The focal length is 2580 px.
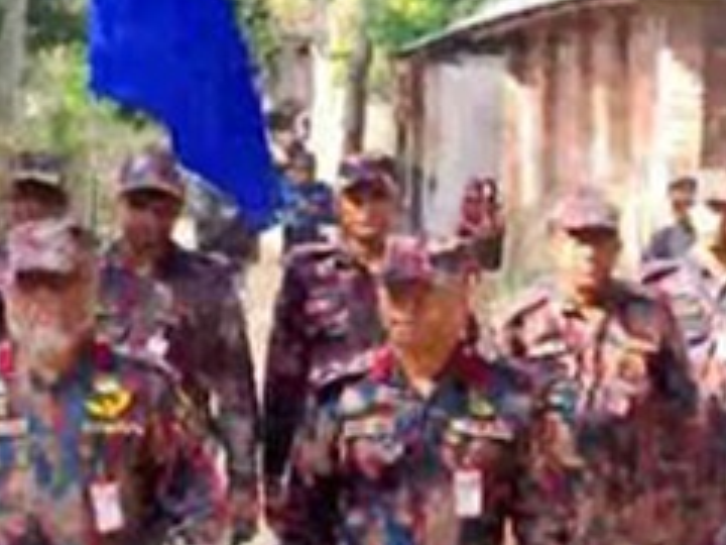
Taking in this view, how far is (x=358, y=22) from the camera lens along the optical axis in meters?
31.3

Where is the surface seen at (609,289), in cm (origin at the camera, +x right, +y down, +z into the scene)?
(67, 4, 710)

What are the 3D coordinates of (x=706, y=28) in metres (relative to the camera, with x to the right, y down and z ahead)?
(2.31, -1.64, 17.55)

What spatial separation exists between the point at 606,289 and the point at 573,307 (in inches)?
4.1

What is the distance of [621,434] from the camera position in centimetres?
707

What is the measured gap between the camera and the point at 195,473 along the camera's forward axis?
5.50 meters

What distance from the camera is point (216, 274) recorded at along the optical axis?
24.7 ft

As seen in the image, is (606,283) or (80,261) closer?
(80,261)

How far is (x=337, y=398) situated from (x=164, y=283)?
6.71 ft

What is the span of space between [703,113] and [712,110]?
8 cm

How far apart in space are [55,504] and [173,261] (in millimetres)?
2138

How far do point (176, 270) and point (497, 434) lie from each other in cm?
222

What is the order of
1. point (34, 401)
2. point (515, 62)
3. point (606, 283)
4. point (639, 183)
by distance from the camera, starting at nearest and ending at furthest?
point (34, 401), point (606, 283), point (639, 183), point (515, 62)

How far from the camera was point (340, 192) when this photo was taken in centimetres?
795

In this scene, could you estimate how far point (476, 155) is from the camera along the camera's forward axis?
2969 cm

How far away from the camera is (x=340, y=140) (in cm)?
3157

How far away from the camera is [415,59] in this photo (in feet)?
104

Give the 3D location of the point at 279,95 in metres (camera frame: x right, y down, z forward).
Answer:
(-1.87, -3.99, 57.98)

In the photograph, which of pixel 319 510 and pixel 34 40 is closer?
pixel 319 510

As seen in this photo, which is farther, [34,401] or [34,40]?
[34,40]

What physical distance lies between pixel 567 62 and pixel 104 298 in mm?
15722

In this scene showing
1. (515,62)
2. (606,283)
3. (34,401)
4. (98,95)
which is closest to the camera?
(34,401)

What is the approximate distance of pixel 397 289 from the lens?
535cm
